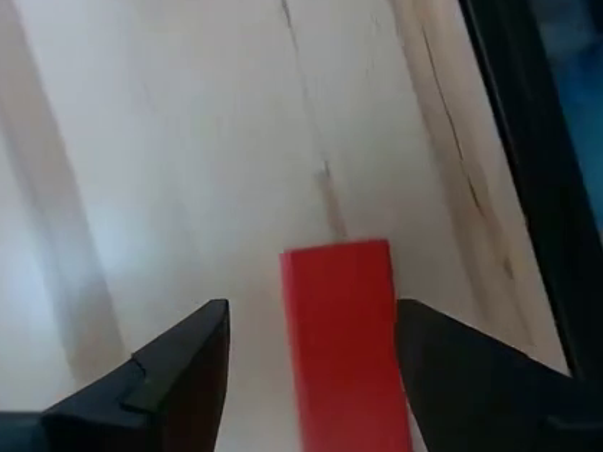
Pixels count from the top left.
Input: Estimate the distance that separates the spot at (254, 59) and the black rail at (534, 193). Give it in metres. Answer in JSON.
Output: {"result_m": 0.095}
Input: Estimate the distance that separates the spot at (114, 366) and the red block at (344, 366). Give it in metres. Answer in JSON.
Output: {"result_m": 0.064}
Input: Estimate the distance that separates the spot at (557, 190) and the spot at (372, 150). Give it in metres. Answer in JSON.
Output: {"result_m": 0.061}
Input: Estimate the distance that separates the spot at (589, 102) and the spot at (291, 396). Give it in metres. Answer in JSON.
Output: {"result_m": 0.135}
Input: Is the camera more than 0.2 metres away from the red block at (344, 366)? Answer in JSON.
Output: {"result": false}
